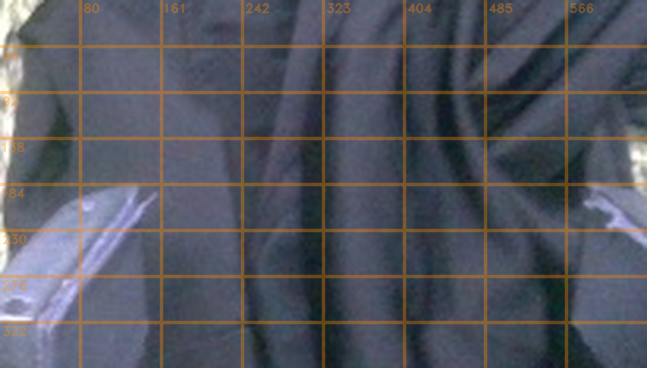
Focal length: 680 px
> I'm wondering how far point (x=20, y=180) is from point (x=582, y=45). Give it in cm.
9.4 centimeters.
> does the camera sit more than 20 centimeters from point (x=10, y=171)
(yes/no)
No.
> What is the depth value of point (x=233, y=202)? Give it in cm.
10.0 centimeters.
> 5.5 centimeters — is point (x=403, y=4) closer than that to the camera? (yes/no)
No.
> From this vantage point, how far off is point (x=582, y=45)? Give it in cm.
10.4 centimeters.
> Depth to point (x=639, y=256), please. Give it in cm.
8.1 centimeters.
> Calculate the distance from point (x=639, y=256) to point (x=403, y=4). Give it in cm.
4.8 centimeters.
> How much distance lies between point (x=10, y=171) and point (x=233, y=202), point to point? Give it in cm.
4.6 centimeters.
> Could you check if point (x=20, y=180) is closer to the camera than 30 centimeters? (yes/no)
Yes.
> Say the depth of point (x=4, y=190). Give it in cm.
11.6 centimeters.
